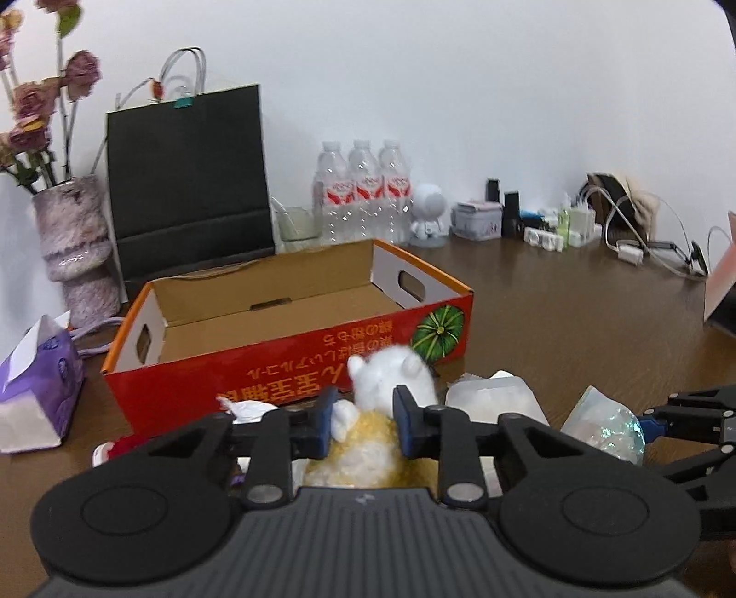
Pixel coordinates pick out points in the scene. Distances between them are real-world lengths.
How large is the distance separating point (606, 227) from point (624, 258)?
121mm

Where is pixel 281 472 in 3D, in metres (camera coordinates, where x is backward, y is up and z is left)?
(-0.067, -0.035, 0.018)

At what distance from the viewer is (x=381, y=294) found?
0.48m

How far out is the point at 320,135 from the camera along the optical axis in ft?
1.93

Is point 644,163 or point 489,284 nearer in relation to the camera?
point 489,284

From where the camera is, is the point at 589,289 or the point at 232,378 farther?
the point at 589,289

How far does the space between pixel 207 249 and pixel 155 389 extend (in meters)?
0.31

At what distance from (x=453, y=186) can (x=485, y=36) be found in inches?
16.74

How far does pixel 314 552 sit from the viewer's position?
4.4 centimetres

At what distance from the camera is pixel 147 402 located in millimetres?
217

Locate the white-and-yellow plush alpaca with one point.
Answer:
(382,405)

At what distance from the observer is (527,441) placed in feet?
0.25

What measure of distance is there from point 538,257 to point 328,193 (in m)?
0.42

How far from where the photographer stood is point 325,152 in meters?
0.58

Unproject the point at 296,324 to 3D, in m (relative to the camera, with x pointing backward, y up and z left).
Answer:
(-0.409, -0.018, 0.084)

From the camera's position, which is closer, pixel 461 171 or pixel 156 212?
pixel 156 212

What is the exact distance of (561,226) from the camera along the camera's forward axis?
26.70 inches

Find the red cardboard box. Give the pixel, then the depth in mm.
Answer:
(285, 350), 247 mm

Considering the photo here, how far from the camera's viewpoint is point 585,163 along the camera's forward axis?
92.1 centimetres
